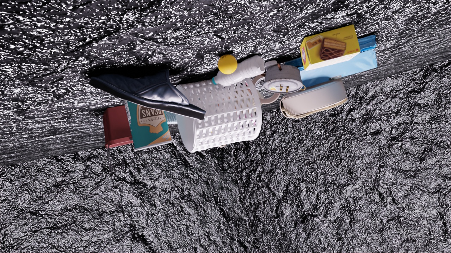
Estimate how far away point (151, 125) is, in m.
0.790
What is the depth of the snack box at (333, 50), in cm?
70.3
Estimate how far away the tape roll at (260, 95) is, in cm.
99.7
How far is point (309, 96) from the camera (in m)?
1.015
